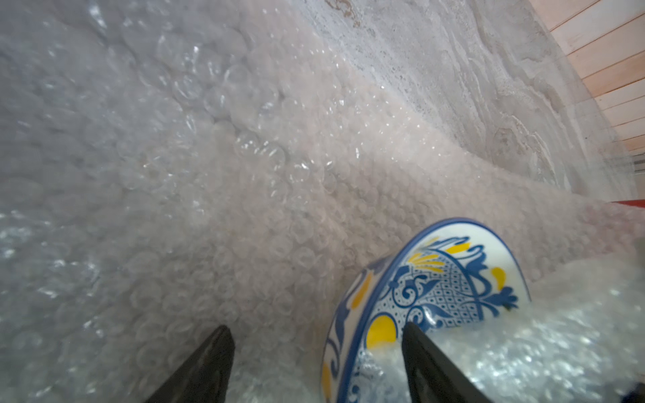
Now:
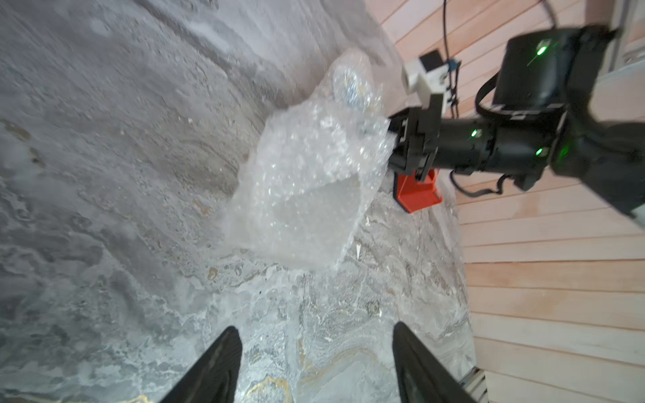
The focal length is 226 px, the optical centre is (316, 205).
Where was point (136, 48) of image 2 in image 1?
[242, 220]
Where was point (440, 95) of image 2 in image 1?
moved
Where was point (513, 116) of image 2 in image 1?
moved
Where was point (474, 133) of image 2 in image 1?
moved
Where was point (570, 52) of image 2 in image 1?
moved
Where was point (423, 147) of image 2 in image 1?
out of view
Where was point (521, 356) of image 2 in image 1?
out of view
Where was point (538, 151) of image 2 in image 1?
moved
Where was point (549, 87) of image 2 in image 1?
moved
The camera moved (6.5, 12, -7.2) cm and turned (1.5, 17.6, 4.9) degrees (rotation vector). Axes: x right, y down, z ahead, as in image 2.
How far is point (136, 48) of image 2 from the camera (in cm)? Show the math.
In image 1: (242, 220)
Lens distortion: small, but non-square pixels can throw off triangulation
Depth by eye ≈ 16.2 cm
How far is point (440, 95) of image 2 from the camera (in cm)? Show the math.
In image 1: it moved, so can't triangulate
Depth by eye ≈ 22.8 cm
